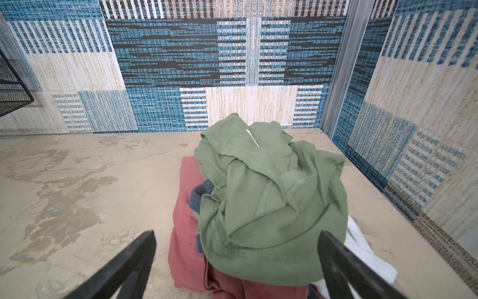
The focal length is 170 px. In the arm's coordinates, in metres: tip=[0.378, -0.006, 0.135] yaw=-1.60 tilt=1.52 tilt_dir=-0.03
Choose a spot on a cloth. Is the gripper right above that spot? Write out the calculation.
Cloth: at (195, 275)
Where the gripper would land: below the picture
Error right in the picture ≈ -0.042 m
Error up in the picture ≈ 0.030 m
Picture right, in the arm's axes = (cos(yaw), sin(yaw)) = (cos(-1.60), sin(-1.60)) = (-0.029, -1.000)
Picture up, in the arm's axes = (-sin(yaw), cos(yaw)) = (1.000, -0.029)
Move = error right * picture right + error up * picture up = -0.042 * (-0.029, -1.000) + 0.030 * (1.000, -0.029) = (0.031, 0.041) m
Target = tip + move = (0.378, -0.006) + (0.031, 0.041) = (0.409, 0.035) m
Distance to move = sqrt(0.031^2 + 0.041^2) = 0.051 m
Lined up (within 0.02 m)? 0.051 >= 0.02, so no
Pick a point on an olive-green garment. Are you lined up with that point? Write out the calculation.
Olive-green garment: at (277, 197)
Where the gripper would land: below the picture
Error right in the picture ≈ 0.039 m
Error up in the picture ≈ 0.055 m
Picture right, in the arm's axes = (cos(yaw), sin(yaw)) = (cos(-1.60), sin(-1.60)) = (-0.029, -1.000)
Picture up, in the arm's axes = (-sin(yaw), cos(yaw)) = (1.000, -0.029)
Move = error right * picture right + error up * picture up = 0.039 * (-0.029, -1.000) + 0.055 * (1.000, -0.029) = (0.054, -0.041) m
Target = tip + move = (0.378, -0.006) + (0.054, -0.041) = (0.432, -0.047) m
Distance to move = sqrt(0.054^2 + (-0.041)^2) = 0.068 m
Lined up (within 0.02 m)? 0.068 >= 0.02, so no
